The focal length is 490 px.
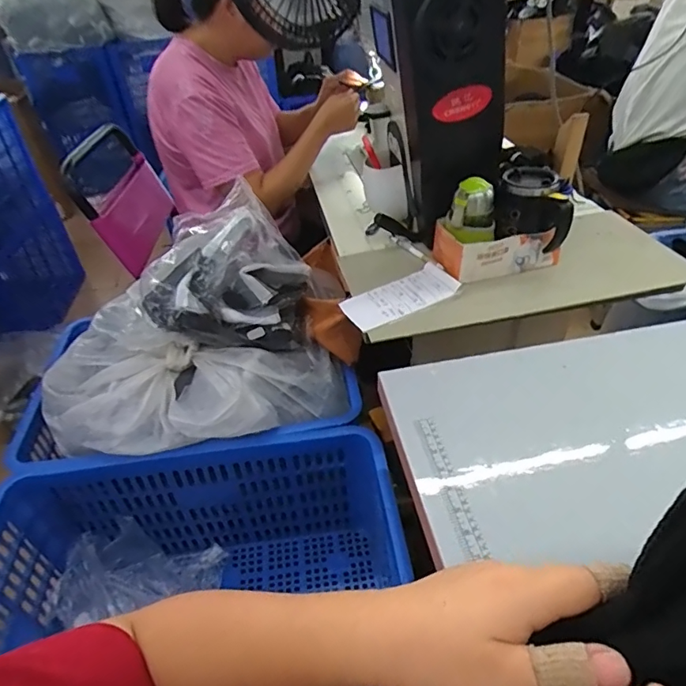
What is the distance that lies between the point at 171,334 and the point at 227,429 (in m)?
0.191

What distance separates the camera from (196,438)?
741 mm

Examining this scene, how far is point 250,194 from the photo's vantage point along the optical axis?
2.603 ft

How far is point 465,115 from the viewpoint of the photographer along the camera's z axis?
72.2 centimetres

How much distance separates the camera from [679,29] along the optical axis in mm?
1381

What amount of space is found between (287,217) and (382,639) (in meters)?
1.080

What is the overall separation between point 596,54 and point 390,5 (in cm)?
186.6

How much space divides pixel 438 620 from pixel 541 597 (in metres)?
0.053

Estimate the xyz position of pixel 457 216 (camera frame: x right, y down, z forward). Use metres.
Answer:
(0.177, -0.195, 0.751)

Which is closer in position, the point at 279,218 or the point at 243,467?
the point at 243,467

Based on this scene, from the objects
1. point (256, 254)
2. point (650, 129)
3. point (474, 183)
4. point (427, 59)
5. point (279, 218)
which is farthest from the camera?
point (650, 129)

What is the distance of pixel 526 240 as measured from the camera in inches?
30.67

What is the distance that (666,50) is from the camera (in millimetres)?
1373

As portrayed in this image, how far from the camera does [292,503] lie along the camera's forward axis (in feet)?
2.910

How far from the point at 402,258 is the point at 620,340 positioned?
39.0cm

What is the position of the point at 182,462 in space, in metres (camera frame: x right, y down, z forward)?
(-0.258, 0.193, 0.787)

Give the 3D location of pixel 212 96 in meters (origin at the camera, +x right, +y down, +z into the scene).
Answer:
(-0.272, -0.516, 1.024)

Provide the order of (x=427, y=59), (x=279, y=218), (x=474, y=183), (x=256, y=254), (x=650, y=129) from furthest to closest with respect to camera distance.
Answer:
(x=650, y=129), (x=279, y=218), (x=256, y=254), (x=474, y=183), (x=427, y=59)

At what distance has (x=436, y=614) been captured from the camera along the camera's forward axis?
24.9 centimetres

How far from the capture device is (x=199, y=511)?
0.865 meters

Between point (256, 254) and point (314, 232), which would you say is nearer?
point (256, 254)

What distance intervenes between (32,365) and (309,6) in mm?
1377

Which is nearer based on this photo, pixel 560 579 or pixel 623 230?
pixel 560 579
